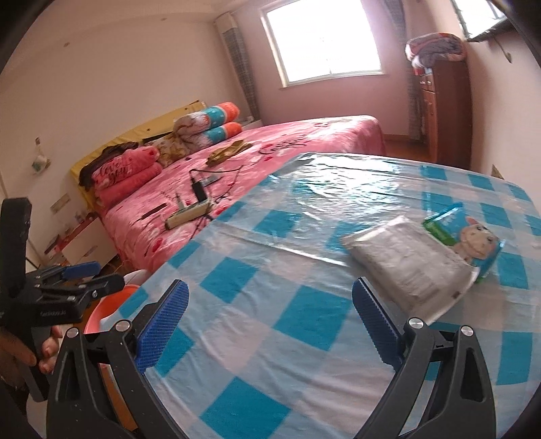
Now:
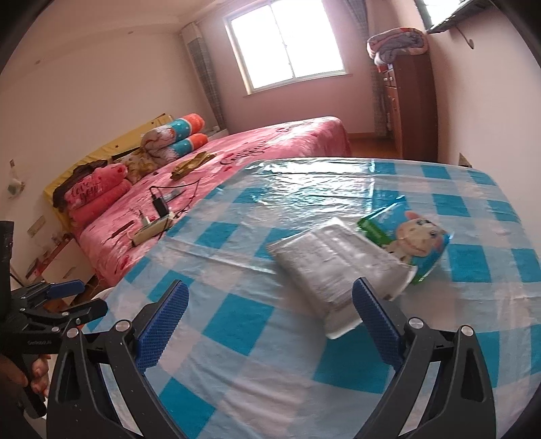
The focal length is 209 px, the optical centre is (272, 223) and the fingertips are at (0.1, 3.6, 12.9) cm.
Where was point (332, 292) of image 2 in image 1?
[415, 286]
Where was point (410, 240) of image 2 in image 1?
[472, 243]
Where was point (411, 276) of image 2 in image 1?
[474, 276]
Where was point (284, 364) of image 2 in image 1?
[368, 358]
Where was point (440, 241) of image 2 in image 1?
[495, 247]
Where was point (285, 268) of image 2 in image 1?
[362, 262]
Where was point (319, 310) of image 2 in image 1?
[403, 303]
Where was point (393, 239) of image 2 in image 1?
[457, 241]
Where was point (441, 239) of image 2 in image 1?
[495, 245]
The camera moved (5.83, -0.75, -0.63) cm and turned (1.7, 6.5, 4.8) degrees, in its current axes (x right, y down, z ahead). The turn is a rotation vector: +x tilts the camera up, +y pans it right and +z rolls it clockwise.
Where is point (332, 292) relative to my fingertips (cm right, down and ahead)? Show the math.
Same point in image 1: (415, 286)
Lens distortion: too large to triangulate
Depth by eye ~ 15.4 cm
Right of the camera ~ 4.7 cm
Down from the camera ~ 5.4 cm
From the fingertips = (right, down, depth) - fingertips = (4.7, 5.4, 15.4) - (0.1, 3.6, 12.9) = (4.6, 1.8, 2.5) cm
Between the fingers? no
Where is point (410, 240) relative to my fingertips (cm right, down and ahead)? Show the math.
Same point in image 1: (472, 243)
Lens distortion: too large to triangulate
Depth by eye ~ 16.8 cm
Right of the camera ~ 13.2 cm
Down from the camera ~ 1.6 cm
From the fingertips = (right, down, depth) - fingertips = (13.2, 1.6, 16.8) - (0.1, 3.6, 12.9) = (13.1, -2.0, 3.9) cm
Between the fingers? no
